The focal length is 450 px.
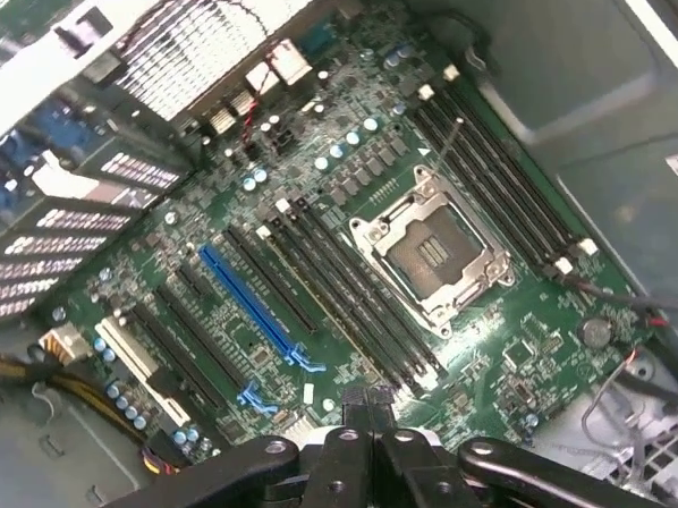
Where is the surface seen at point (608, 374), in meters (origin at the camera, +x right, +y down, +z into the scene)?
(0.187, 0.084, 0.307)

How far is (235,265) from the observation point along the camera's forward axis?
30.0 cm

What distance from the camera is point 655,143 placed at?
7.90 inches

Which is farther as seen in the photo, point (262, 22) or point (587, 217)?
point (587, 217)

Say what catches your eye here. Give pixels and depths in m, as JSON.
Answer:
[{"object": "board", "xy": [318, 260], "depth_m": 0.300}, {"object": "bare socket", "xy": [431, 253], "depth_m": 0.301}]

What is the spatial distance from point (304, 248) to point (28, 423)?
184mm

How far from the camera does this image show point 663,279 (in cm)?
27.2

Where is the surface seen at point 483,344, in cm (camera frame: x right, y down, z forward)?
(9.9, 6.2, 30.4)

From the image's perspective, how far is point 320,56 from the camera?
0.966 ft

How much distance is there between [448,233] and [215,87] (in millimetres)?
172

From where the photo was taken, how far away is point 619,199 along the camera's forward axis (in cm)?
25.3

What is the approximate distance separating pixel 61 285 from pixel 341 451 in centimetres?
27.5

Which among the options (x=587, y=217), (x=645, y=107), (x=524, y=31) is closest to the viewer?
(x=645, y=107)

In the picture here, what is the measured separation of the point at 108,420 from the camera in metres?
0.292

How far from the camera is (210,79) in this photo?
251 millimetres

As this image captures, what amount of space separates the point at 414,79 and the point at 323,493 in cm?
27.5

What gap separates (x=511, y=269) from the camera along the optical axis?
301 millimetres
